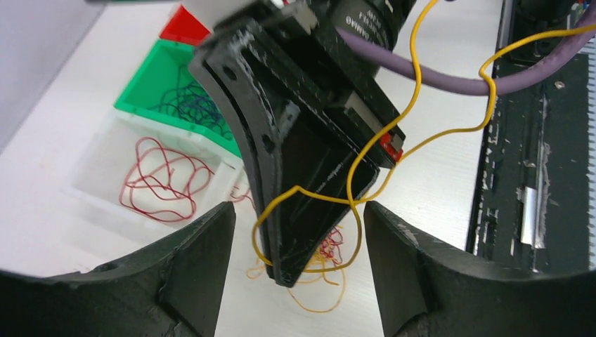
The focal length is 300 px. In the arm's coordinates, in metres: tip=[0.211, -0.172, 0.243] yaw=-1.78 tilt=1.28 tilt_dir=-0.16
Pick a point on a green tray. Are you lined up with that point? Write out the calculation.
Green tray: pixel (152, 94)
Going straight down, the gripper lands at: (299, 207)
Offset right in the image ~ -0.245 m
Offset up in the image ~ 0.227 m
Image right, in the arm's axes = (cos(yaw), sin(yaw)) = (cos(-1.78), sin(-1.78)) = (-0.208, -0.978)
Image up, in the arm's axes = (-sin(yaw), cos(yaw)) = (0.978, -0.208)
Move = offset right * image right + offset up * image up = -0.245 * (-0.208, -0.978) + 0.227 * (0.978, -0.208) = (0.273, 0.192) m
New position = tip + move = (0.211, -0.172) + (0.273, 0.192) = (0.484, 0.020) m
Distance to move = sqrt(0.273**2 + 0.192**2) = 0.334 m
Lined up (within 0.02 m)? 0.334 >= 0.02, so no
